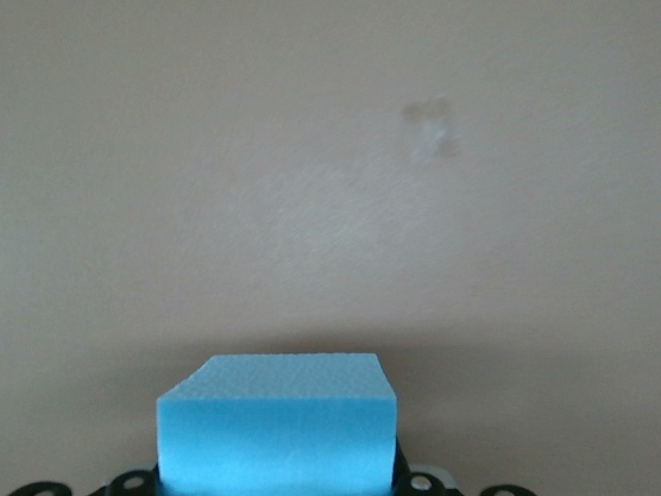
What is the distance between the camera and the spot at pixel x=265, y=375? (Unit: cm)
about 13.1 centimeters
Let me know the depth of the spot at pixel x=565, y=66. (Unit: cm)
about 19.9 centimeters
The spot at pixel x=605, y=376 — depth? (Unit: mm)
about 192 millimeters
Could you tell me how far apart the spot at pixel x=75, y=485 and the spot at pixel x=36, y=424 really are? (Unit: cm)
about 3.2 centimeters
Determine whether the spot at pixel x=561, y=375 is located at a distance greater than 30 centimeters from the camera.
no
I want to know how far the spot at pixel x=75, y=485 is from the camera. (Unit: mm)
about 193 millimeters
